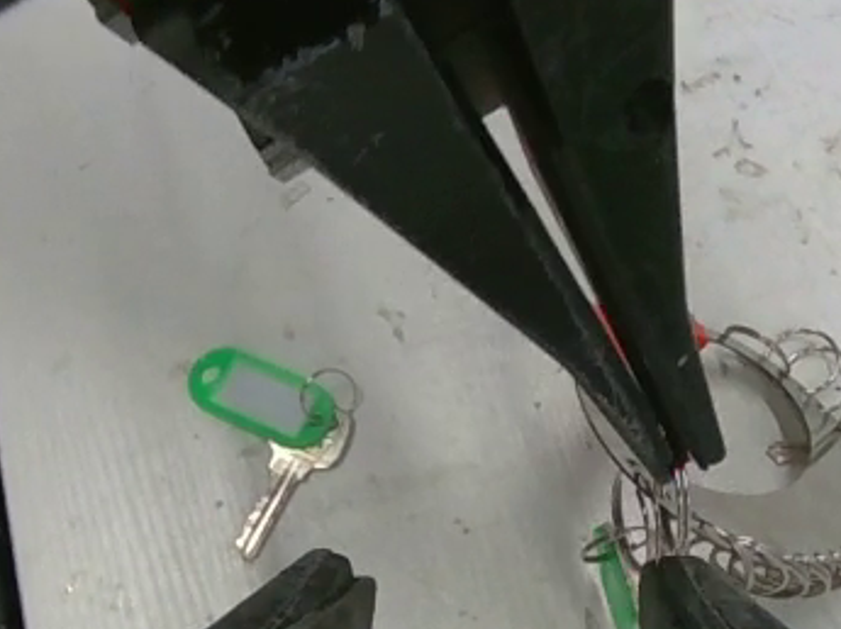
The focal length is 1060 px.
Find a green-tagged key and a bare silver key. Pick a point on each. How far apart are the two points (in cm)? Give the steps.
Green-tagged key: pixel (266, 401), depth: about 32.8 cm
Bare silver key: pixel (296, 464), depth: about 32.2 cm
Offset in the image plane: about 2.2 cm
Depth offset = 32.8 - 32.2 = 0.6 cm
Distance = sqrt(offset in the image plane^2 + depth offset^2) = sqrt(2.2^2 + 0.6^2) = 2.3 cm
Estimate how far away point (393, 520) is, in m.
0.317
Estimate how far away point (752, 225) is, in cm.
35.3
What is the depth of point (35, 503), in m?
0.318
